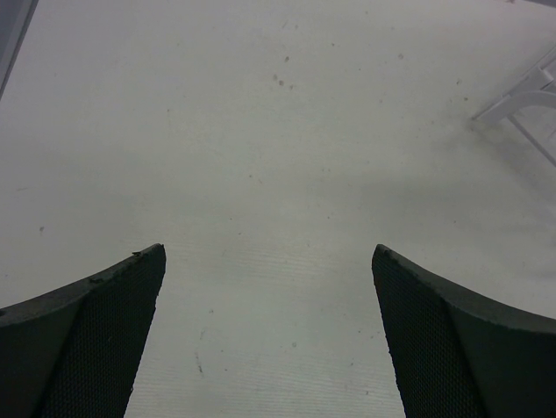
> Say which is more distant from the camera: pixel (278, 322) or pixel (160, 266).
Pixel (278, 322).
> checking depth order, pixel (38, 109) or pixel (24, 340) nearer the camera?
Pixel (24, 340).
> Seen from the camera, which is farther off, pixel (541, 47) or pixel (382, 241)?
Pixel (541, 47).
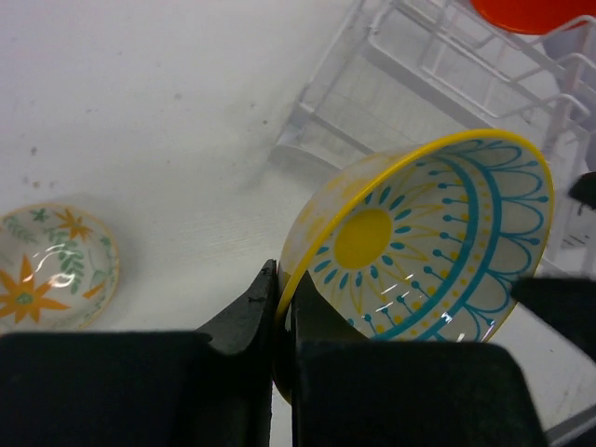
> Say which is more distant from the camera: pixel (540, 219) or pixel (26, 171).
Pixel (26, 171).
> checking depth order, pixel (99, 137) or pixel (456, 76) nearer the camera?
Pixel (99, 137).
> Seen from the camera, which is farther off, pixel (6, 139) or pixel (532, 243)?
Pixel (6, 139).
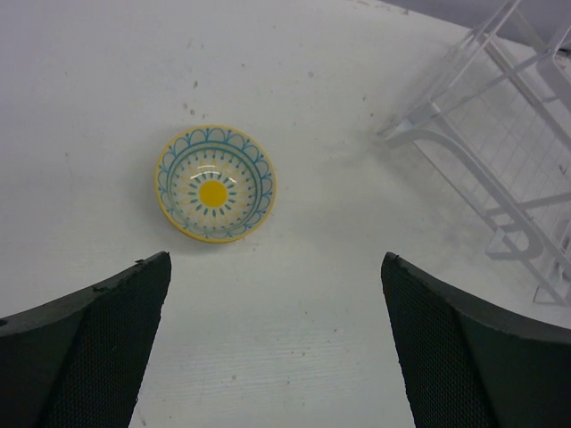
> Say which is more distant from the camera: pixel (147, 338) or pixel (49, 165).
Pixel (49, 165).
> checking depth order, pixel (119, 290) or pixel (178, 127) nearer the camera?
Pixel (119, 290).
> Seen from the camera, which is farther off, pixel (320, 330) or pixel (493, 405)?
Pixel (320, 330).
